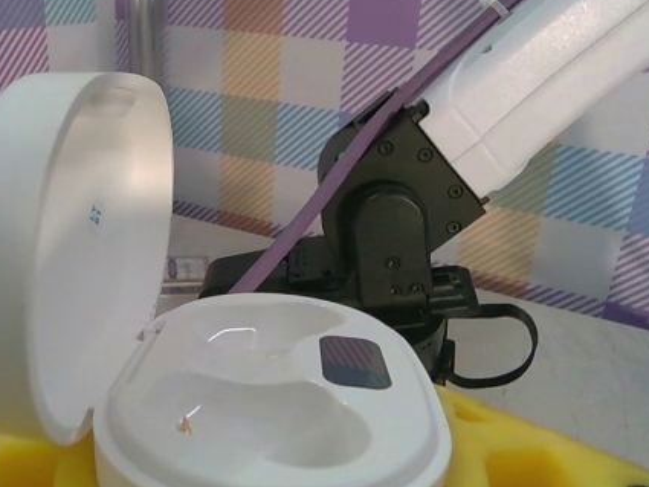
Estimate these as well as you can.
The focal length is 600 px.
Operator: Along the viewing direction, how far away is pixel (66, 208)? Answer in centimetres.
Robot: 7.0
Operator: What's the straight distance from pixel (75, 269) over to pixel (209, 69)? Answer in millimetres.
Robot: 796
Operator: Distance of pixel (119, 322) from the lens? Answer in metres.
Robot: 0.086
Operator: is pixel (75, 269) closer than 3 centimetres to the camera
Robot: no
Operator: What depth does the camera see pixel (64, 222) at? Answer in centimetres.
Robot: 7.0
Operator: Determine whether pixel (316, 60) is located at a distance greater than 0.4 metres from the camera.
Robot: yes
